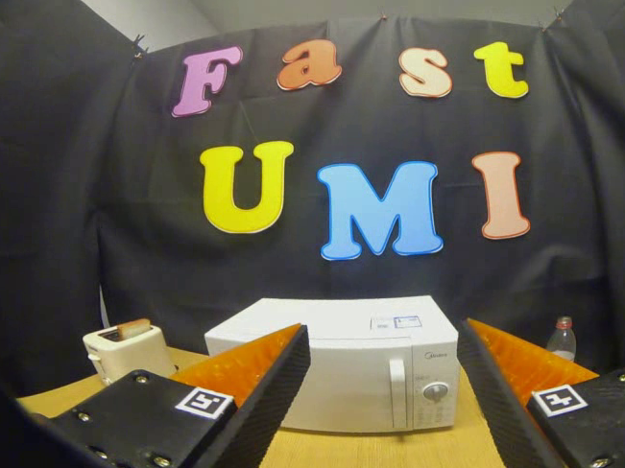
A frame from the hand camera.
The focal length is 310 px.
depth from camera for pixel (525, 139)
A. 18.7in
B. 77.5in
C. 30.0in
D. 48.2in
C
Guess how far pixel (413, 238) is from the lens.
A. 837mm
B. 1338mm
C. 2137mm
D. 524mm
A
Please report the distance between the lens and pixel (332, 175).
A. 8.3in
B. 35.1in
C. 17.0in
B
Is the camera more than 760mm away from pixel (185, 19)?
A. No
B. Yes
B
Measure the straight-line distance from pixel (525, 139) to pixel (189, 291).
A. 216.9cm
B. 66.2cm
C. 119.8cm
C
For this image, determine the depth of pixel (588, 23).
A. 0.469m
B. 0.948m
A
